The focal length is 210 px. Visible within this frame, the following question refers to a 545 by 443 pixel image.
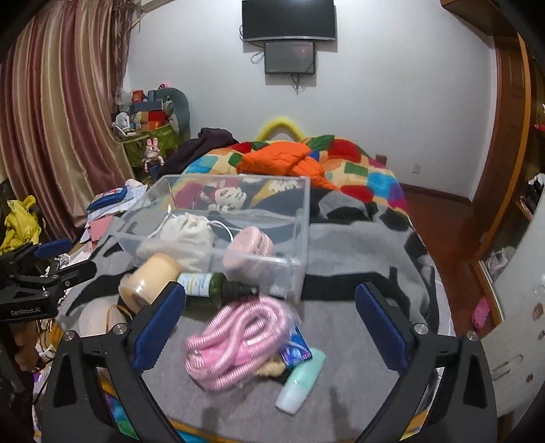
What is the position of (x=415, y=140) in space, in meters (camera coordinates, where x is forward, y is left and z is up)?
(1.456, -1.335, 0.776)

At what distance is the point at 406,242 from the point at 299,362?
37.6 centimetres

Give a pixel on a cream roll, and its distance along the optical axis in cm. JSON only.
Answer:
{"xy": [150, 275], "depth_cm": 19.7}

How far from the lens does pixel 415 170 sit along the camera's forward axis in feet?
5.348

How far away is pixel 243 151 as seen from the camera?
99.0 cm

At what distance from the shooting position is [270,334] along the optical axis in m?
0.176

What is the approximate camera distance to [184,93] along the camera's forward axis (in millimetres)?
1598

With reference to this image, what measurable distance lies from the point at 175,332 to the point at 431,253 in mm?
1573

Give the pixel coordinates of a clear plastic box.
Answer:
(299, 269)

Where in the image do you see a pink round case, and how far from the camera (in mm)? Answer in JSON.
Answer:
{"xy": [249, 245], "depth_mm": 223}

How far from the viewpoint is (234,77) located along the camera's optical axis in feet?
4.803

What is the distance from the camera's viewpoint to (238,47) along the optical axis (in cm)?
128.2

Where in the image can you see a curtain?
[51, 119]

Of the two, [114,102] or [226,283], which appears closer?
[226,283]

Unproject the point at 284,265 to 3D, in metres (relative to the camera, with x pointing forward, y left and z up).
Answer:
(0.193, -0.015, -0.037)

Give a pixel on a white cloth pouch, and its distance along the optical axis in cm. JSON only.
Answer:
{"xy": [187, 230], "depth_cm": 26.8}

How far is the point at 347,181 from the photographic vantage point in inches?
27.94

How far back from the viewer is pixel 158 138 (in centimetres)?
150.1

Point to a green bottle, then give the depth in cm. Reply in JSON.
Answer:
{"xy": [211, 283], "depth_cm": 20.1}

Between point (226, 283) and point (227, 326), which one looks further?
point (226, 283)

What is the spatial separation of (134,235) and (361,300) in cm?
24.9

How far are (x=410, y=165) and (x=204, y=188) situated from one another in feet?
6.581

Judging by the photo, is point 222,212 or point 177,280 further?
point 222,212
